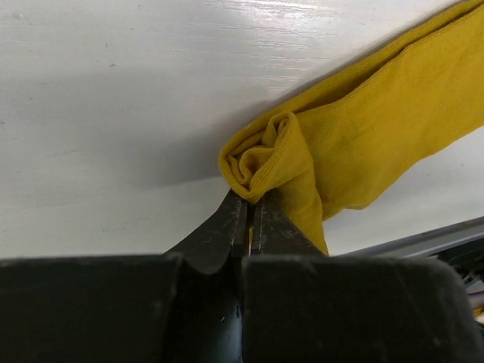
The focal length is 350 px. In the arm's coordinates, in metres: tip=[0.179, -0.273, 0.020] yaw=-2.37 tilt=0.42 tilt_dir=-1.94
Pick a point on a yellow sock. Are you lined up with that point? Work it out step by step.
Yellow sock: pixel (410, 112)
Spot straight below the gripper: (244, 170)
Gap right in the image ≈ 0.083 m
Gap up in the image ≈ 0.015 m
Image right, in the arm's axes = (cos(yaw), sin(yaw)) = (cos(-2.37), sin(-2.37)) = (-0.717, -0.697)
Image up, in the arm's axes = (-sin(yaw), cos(yaw)) = (0.697, -0.717)
Move = gap right · image right + gap up · image up = 0.083 · (-0.717, -0.697) + 0.015 · (0.697, -0.717) = (-0.049, -0.069) m
Goal = tip + move = (0.179, -0.273) + (-0.049, -0.069) = (0.130, -0.342) m
Distance to move = √((-0.049)² + (-0.069)²) = 0.085 m
Lined up (within 0.02 m)? 0.085 ≥ 0.02, so no
